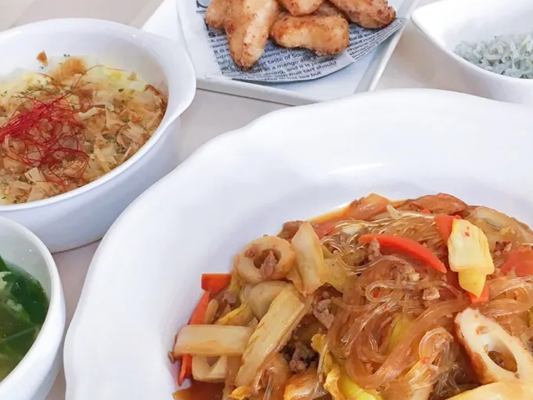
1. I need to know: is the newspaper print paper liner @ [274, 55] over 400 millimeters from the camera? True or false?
true
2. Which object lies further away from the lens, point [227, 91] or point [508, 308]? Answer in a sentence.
Point [227, 91] is deeper.
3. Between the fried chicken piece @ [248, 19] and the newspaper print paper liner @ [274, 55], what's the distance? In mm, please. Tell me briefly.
Straight line: 29 millimeters.
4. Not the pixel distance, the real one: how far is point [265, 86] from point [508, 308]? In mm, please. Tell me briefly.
Roughly 220 millimeters in a straight line.
